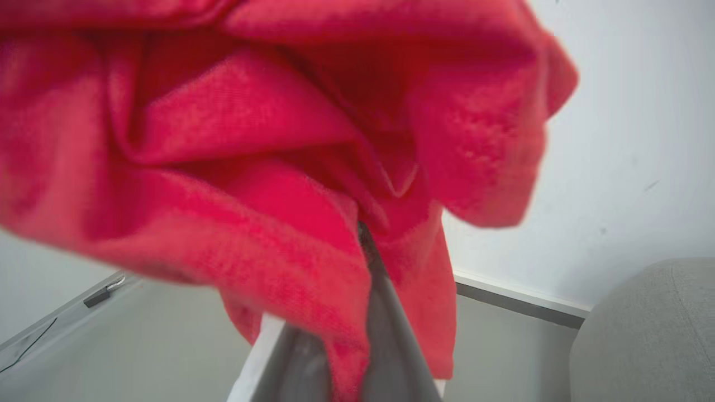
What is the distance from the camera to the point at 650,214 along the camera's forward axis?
0.40m

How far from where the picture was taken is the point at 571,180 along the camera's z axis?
1.430 ft

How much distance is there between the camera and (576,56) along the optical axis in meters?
0.36

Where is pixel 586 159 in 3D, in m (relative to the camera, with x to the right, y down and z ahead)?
(0.351, -0.096, 0.410)

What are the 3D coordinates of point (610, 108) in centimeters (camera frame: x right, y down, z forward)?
(35.1, -15.8, 36.6)

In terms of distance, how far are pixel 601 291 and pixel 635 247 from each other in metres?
0.11

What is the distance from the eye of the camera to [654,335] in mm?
283

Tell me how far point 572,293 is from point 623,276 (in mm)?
92

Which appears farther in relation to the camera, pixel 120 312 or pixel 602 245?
pixel 120 312

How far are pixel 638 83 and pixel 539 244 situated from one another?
0.946ft

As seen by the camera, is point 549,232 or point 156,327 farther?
point 156,327

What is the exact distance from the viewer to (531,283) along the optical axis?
567mm

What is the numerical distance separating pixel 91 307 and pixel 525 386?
1062 mm

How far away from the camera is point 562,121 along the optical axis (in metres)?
0.40

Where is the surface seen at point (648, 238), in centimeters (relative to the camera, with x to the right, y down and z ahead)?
(46.5, 2.7, 41.8)

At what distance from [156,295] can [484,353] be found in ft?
2.94

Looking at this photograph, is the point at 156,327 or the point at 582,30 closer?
the point at 582,30

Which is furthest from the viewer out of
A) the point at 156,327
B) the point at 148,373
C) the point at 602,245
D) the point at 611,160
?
the point at 156,327

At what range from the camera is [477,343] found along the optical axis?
1.925 ft

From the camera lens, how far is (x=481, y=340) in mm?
592

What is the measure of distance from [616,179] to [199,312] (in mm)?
965

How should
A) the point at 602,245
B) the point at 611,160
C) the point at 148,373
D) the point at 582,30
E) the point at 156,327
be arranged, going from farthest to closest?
the point at 156,327, the point at 148,373, the point at 602,245, the point at 611,160, the point at 582,30

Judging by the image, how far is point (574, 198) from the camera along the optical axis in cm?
44.6
